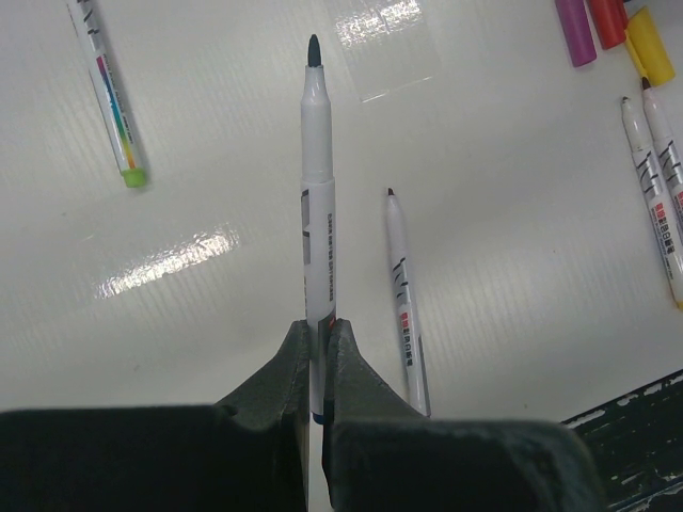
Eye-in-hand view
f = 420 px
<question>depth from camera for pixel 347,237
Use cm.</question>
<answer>22.3 cm</answer>
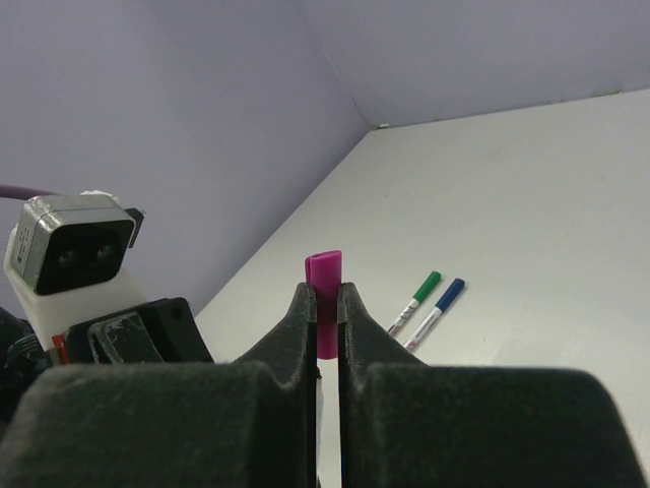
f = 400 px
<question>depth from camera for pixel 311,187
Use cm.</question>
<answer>89.1 cm</answer>
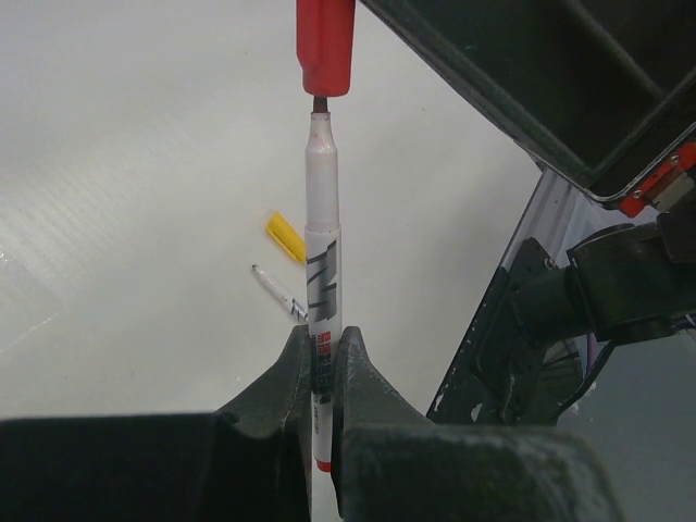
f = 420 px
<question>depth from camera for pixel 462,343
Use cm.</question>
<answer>36.4 cm</answer>
